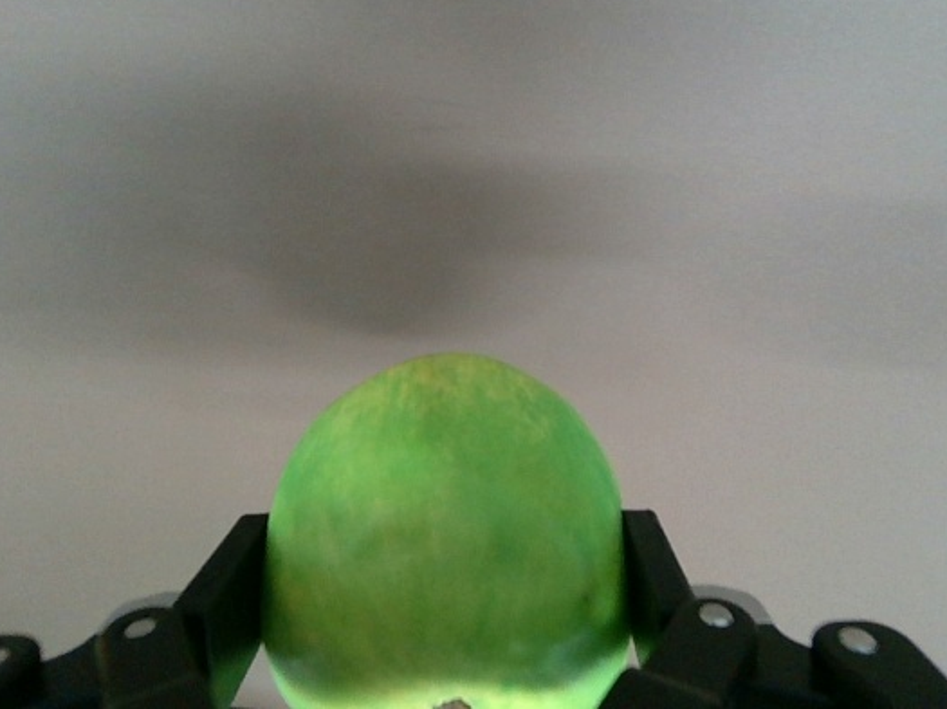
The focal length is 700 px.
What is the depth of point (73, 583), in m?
0.468
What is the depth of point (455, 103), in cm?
27.7
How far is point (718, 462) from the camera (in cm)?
36.9
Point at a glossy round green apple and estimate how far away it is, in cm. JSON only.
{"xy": [444, 536], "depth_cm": 12.2}
